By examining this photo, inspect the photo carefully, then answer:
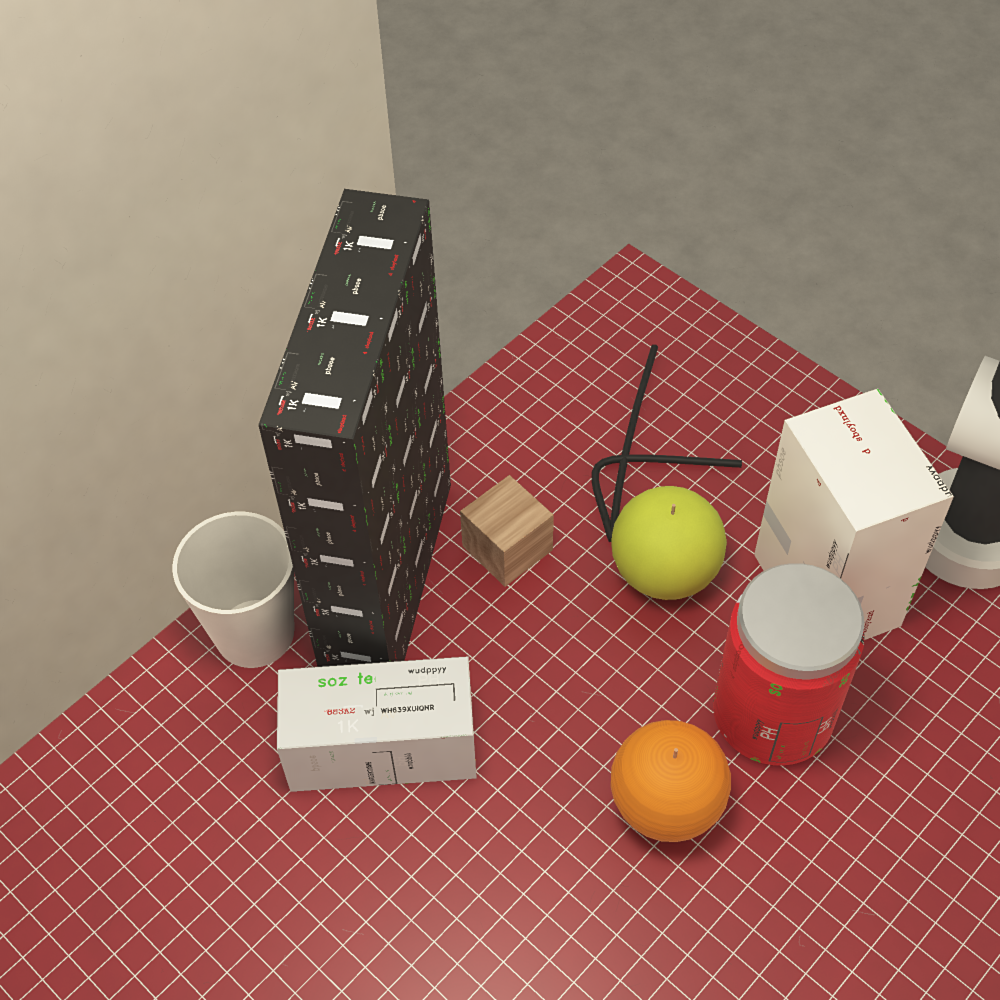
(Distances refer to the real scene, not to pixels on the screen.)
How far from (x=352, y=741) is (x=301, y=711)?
4.1 cm

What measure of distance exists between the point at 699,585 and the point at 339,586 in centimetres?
27.1

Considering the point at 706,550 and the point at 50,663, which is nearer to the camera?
the point at 706,550

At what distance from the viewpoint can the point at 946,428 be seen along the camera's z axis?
236.7 centimetres

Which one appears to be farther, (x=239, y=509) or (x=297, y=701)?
(x=239, y=509)

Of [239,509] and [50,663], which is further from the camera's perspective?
[239,509]

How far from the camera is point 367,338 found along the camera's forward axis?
2.809 feet

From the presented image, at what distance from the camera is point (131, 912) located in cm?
98.1

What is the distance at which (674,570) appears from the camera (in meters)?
1.054

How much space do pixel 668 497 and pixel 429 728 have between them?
24.2cm

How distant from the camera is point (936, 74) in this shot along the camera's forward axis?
9.323 feet

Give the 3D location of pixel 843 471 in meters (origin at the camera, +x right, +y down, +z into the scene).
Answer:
(0.221, -0.018, 0.967)

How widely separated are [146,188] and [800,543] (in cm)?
64.3

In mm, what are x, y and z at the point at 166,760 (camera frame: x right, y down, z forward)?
(-231, 180, 1042)

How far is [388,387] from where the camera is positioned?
2.907ft

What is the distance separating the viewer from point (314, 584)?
95.6 cm

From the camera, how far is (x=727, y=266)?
257.1cm
